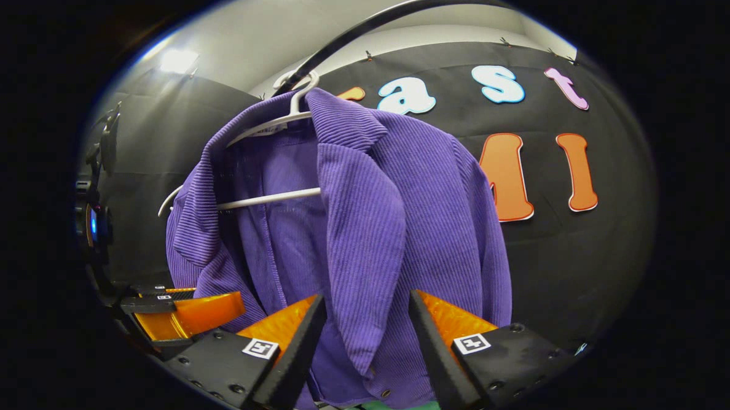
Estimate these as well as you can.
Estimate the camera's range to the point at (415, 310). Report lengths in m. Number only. 0.121
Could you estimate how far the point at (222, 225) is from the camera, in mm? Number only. 210
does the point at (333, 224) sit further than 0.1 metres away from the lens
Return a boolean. True
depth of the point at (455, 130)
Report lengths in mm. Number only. 623
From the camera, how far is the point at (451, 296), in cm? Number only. 18.0
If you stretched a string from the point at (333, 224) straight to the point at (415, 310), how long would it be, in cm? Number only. 9.9
